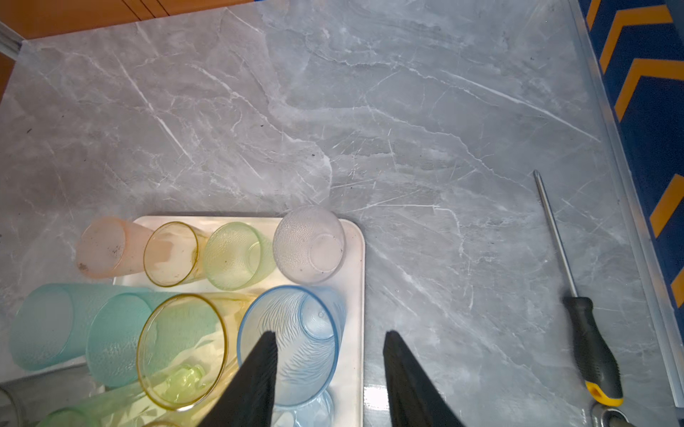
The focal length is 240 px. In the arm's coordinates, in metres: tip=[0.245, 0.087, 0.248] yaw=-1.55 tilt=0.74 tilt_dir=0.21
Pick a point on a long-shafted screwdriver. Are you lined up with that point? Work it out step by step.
Long-shafted screwdriver: pixel (592, 351)
Going straight down, the gripper lands at: (360, 295)
Gap right in the image ~ 0.242 m
Gap up in the image ~ -0.050 m
Image right, in the arm's axes = (cos(yaw), sin(yaw)) = (cos(-1.55), sin(-1.55)) = (0.021, -1.000)
Image up, in the arm's axes = (-sin(yaw), cos(yaw)) = (1.000, 0.021)
Move = gap right * image right + gap up * image up = 0.242 * (0.021, -1.000) + (-0.050) * (1.000, 0.021) = (-0.045, -0.243) m
New position = tip + move = (0.245, 0.087) + (-0.045, -0.243) = (0.200, -0.156) m
Distance to move = sqrt((-0.045)**2 + (-0.243)**2) = 0.247 m
Lined up (within 0.02 m)? 0.247 >= 0.02, so no
